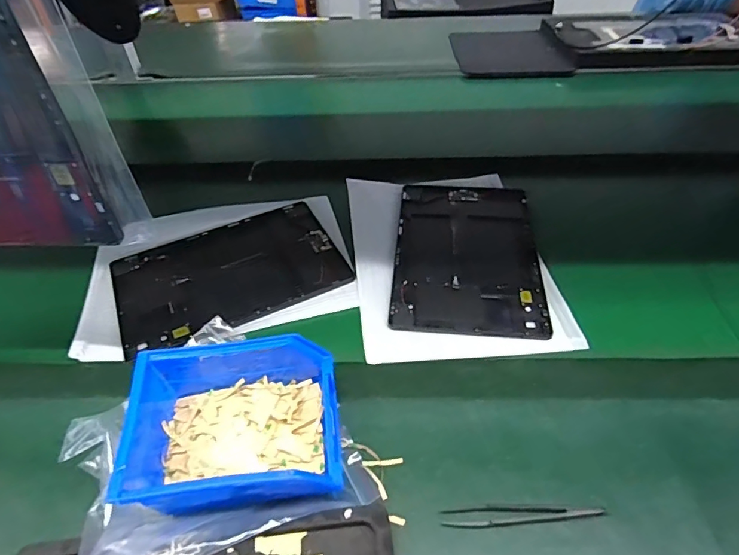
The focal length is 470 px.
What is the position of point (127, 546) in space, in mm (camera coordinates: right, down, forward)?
(-157, 175, 302)

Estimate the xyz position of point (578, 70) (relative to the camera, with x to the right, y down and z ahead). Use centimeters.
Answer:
(39.6, -39.3, 88.3)

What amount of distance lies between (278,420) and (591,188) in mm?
557

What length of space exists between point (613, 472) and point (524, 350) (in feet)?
0.399

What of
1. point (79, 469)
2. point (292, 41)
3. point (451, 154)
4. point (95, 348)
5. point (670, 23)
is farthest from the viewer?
point (292, 41)

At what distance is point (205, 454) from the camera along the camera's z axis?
342 mm

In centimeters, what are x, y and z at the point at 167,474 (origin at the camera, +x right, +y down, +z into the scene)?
(-14.8, 14.4, 34.2)

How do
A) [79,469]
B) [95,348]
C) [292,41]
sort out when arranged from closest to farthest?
[79,469]
[95,348]
[292,41]

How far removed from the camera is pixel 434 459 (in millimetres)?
365

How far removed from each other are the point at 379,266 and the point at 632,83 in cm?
62.9

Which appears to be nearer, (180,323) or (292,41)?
(180,323)

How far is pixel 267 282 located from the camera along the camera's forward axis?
19.94 inches

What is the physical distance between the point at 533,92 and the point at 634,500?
2.451 feet

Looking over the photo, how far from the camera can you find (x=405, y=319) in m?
0.463

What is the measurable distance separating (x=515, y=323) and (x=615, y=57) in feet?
2.184

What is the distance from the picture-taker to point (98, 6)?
0.820 metres

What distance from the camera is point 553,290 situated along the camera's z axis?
19.24 inches

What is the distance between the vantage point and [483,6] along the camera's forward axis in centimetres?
128.9

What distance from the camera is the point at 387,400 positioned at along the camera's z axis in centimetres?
40.0

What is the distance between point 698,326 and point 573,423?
0.603ft

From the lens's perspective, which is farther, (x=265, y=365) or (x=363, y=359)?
(x=363, y=359)

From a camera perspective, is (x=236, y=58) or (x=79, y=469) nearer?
(x=79, y=469)

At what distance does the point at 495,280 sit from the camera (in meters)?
0.504
